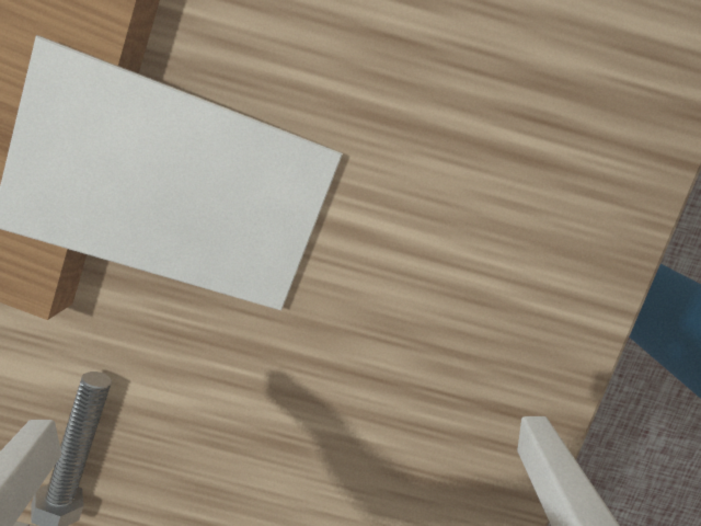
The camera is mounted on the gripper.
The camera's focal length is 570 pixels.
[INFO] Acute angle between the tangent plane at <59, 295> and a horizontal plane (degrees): 89
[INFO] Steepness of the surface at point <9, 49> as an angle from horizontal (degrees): 0
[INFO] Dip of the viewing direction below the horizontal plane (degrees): 75
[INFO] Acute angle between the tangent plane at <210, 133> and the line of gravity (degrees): 77
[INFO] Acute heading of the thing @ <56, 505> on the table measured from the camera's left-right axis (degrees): 68
